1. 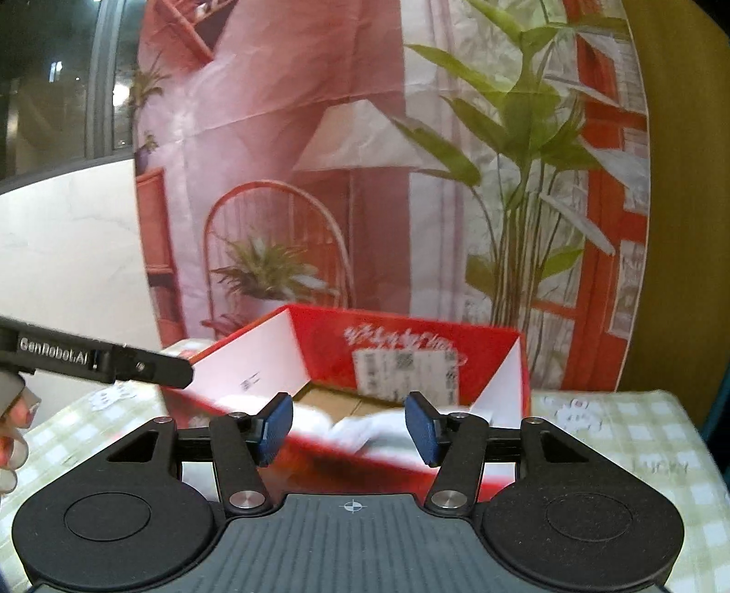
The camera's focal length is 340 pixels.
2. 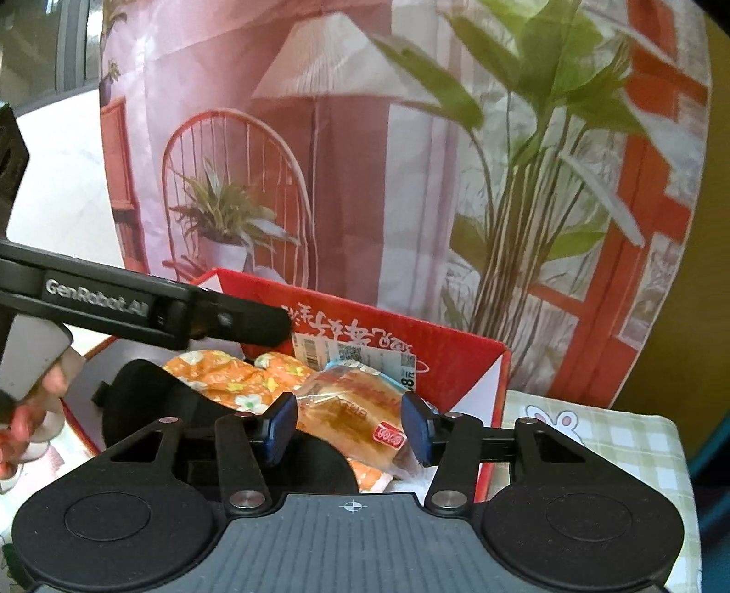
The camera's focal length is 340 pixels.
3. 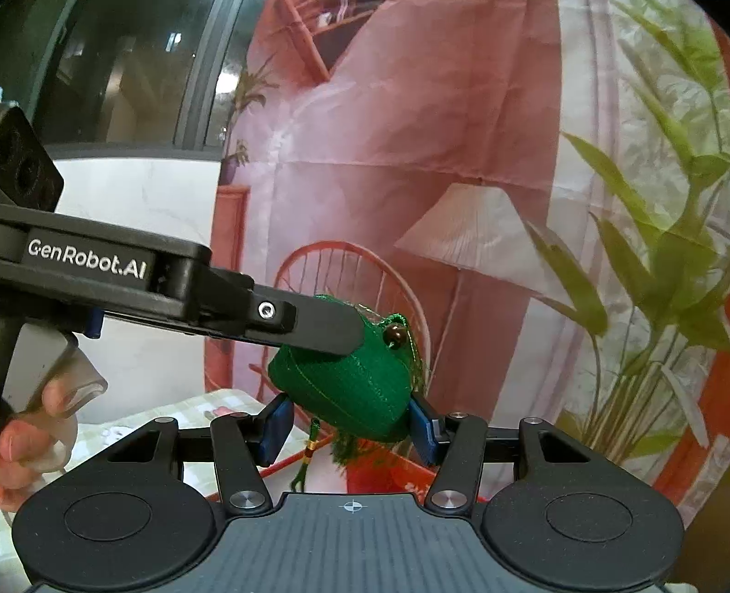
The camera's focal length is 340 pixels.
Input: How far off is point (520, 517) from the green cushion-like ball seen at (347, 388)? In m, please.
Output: 0.082 m
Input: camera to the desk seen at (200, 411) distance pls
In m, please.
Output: 0.542 m
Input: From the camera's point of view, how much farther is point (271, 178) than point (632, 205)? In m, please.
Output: 0.437 m
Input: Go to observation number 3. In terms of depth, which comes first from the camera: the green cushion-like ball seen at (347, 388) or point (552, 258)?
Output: the green cushion-like ball seen at (347, 388)
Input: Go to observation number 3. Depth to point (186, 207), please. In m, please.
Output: 1.004 m
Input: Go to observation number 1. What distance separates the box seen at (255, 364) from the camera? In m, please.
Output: 0.398 m
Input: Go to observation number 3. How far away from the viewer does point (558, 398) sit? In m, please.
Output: 0.399 m
